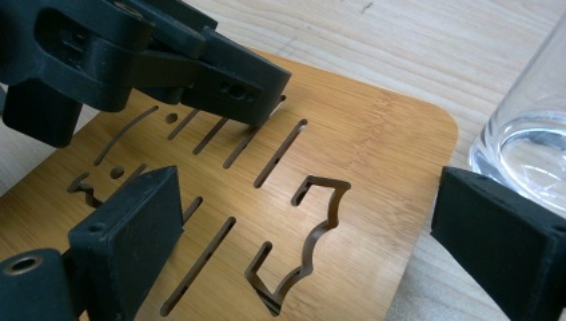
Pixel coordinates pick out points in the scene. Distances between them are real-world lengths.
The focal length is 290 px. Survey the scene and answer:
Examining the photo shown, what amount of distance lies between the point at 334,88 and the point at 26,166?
0.173m

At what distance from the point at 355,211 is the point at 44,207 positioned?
4.10 inches

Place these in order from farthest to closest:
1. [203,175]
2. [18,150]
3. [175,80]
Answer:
[18,150] > [203,175] > [175,80]

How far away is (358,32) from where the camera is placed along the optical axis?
0.206 meters

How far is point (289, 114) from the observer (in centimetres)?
10.6

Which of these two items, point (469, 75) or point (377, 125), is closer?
point (377, 125)

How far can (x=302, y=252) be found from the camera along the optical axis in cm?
8.0

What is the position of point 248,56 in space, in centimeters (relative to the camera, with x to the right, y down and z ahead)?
(-1.0, -3.2, 9.1)

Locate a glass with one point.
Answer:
(527, 141)

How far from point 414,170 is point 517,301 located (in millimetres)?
39

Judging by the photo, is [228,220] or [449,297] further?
[449,297]

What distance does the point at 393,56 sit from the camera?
0.625 feet

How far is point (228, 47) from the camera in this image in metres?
0.088

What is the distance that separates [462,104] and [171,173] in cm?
16.2

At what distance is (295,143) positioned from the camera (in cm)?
9.9

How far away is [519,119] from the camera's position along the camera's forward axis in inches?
5.39

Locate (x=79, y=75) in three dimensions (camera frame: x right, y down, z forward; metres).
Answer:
(-0.041, -0.017, 0.058)

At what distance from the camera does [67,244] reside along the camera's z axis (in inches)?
3.61
